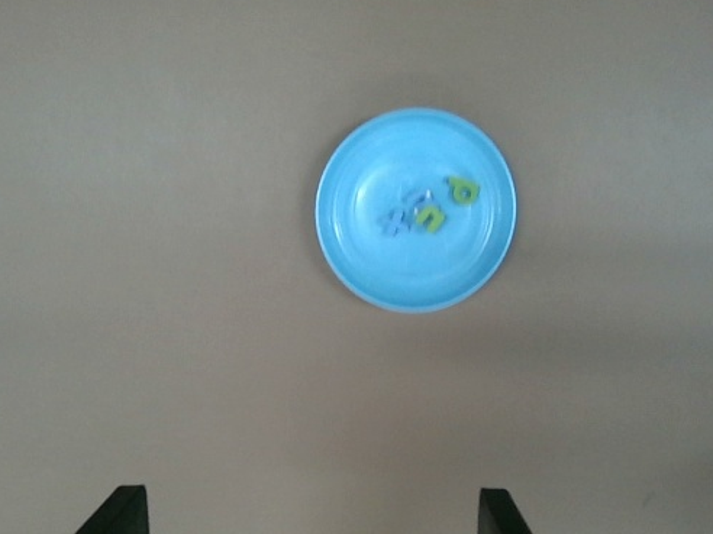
**Question:** Tell me which way, left or right, the TCP should go for the blue plate near [416, 209]. Reply in plain English.
**Answer:** I'm going with right.

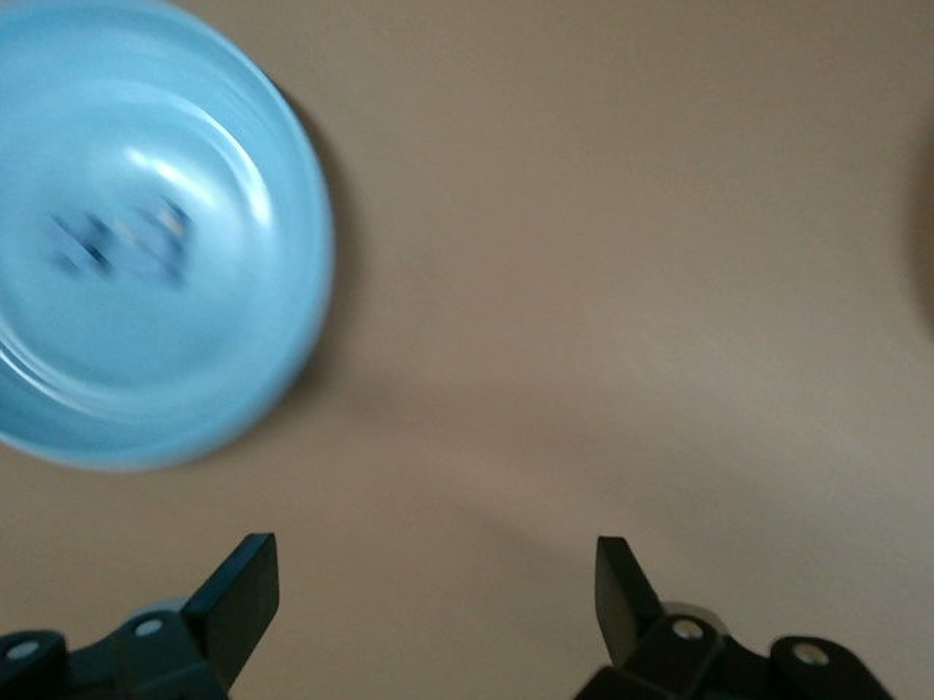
**Question:** Tell me which way, left or right, the TCP should go for the blue plate near [167, 236]. Reply in plain English.
**Answer:** I'm going with left.

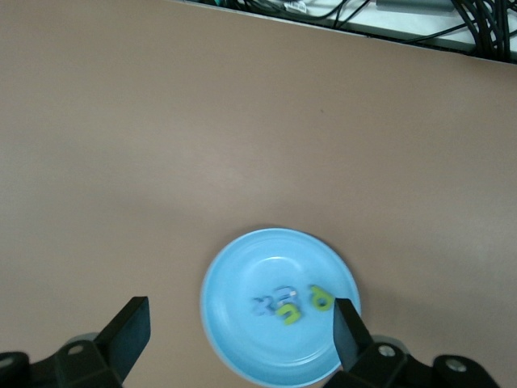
**Question:** Tell me which way, left or right, the TCP should go for the blue plate near [271, 286]. Reply in plain English.
**Answer:** I'm going with right.

